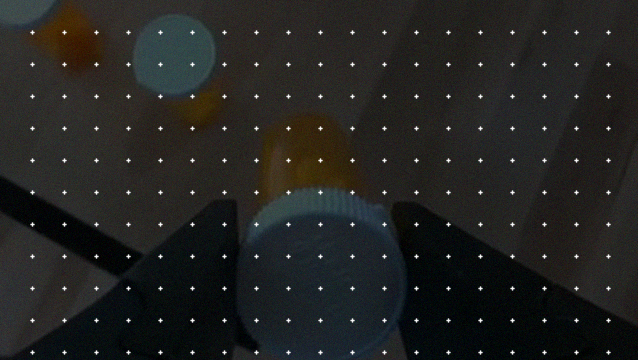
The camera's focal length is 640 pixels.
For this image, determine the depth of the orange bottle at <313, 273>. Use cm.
9.2 centimetres

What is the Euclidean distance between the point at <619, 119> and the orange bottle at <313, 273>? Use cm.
37.9 centimetres

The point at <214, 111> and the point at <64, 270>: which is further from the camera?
The point at <64, 270>

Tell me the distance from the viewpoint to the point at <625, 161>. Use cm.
41.3 centimetres

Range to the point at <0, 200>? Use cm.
21.6 centimetres

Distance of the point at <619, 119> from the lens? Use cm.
41.6 centimetres

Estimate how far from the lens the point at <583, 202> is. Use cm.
40.9 centimetres

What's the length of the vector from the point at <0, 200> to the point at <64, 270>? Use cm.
18.8 centimetres

